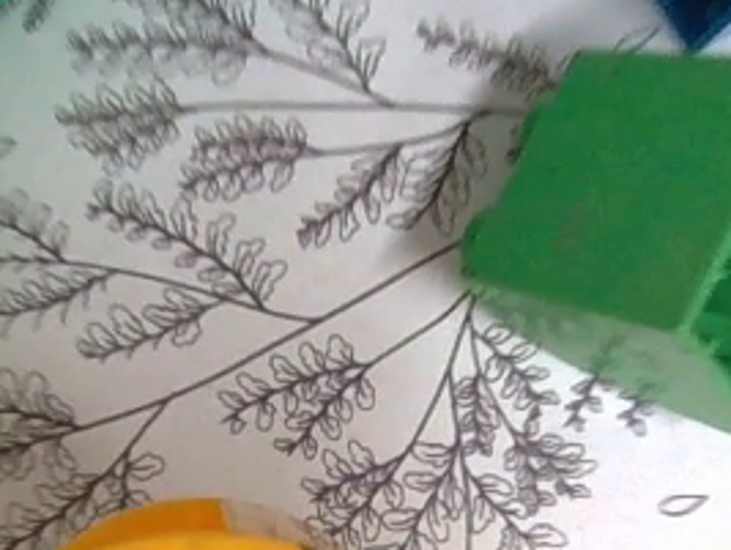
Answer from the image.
Work out how far pixel <683, 192> is from the camera's viewpoint. Use a full sentence.
=> Judging by eye, pixel <683, 192> is 11.8 centimetres from the camera.
Work out how far pixel <9, 398> is from the camera's viewpoint. Use a full sentence.
=> Judging by eye, pixel <9, 398> is 13.0 centimetres from the camera.
Work out how far pixel <529, 119> is from the camera's viewpoint. Use a full sentence.
=> Judging by eye, pixel <529, 119> is 14.6 centimetres from the camera.
Work out how far pixel <436, 116> is from the camera's viewpoint. Use a full sentence.
=> Judging by eye, pixel <436, 116> is 14.4 centimetres from the camera.
